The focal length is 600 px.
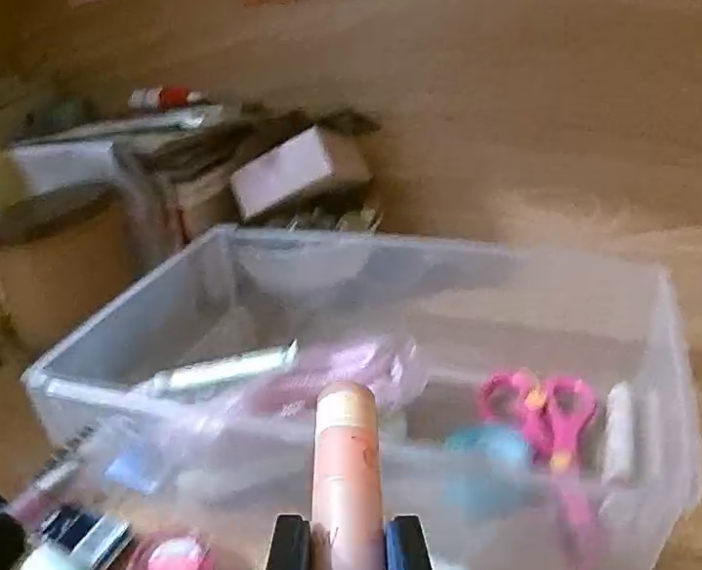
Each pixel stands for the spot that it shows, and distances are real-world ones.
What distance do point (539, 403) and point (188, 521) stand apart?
0.579 feet

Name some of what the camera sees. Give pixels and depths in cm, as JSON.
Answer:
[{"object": "bin", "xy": [663, 521], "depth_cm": 15.0}, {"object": "peach tube", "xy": [346, 550], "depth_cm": 10.8}]

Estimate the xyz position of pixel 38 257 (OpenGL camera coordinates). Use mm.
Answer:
(-177, 22, -314)

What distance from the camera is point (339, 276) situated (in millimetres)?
341

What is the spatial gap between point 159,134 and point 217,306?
0.12m

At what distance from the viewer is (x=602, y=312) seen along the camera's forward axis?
290 millimetres

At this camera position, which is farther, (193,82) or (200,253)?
(193,82)

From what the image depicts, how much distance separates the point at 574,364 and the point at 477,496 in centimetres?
15.8

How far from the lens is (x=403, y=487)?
18.2 cm

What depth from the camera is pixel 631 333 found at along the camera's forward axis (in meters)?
0.29

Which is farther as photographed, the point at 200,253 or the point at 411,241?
the point at 200,253

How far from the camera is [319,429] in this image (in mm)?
144

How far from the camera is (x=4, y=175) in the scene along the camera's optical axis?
1.220 ft

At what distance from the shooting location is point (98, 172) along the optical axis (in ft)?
1.18

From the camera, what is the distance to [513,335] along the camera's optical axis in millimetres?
315

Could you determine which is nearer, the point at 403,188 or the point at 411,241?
the point at 411,241

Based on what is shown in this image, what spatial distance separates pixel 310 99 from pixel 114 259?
0.19 meters

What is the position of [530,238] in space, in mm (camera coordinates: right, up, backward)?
(128, 36, -422)
